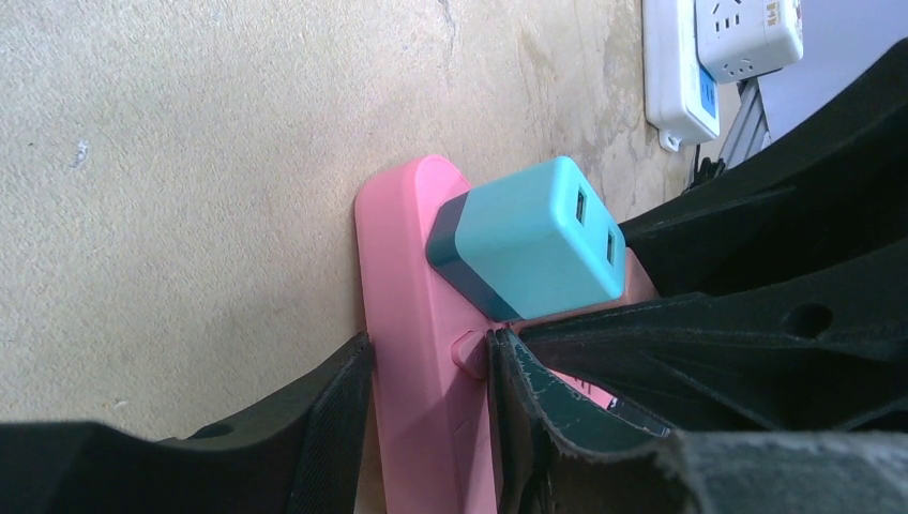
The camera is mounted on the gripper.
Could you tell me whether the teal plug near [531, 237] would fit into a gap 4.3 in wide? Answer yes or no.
yes
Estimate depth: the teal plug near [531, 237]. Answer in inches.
4.5
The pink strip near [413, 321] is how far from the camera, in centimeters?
13.6
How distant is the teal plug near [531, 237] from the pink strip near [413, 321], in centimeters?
4.5
